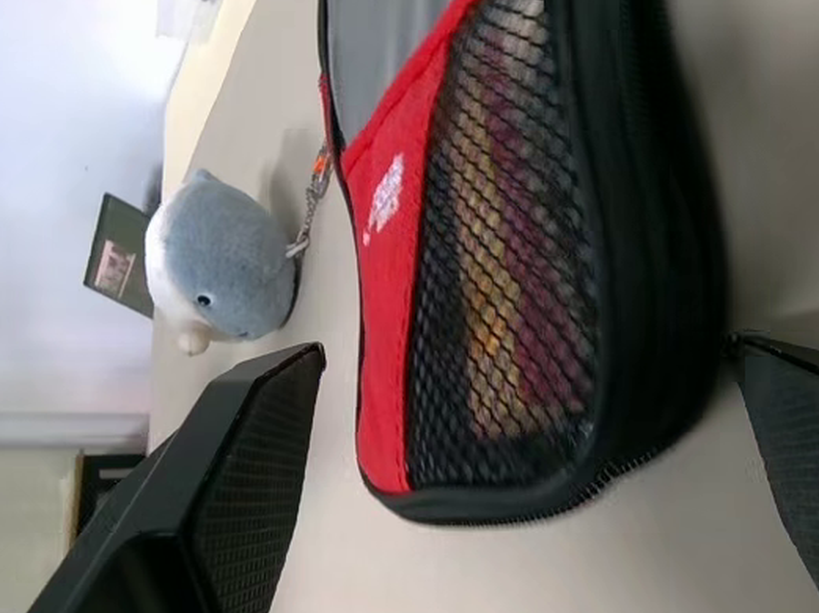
The z-distance from the camera to the fluffy pale blue-grey charm is 28.6 cm.
For the fluffy pale blue-grey charm, the width is 6.7 cm.
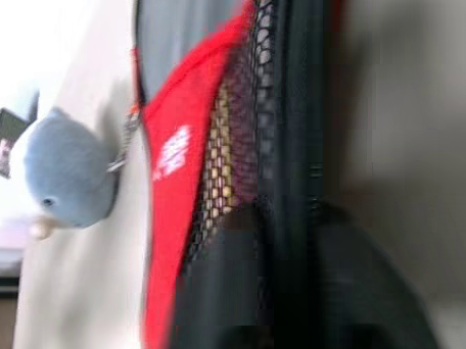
The z-distance from the camera to the fluffy pale blue-grey charm is 30.2 cm.
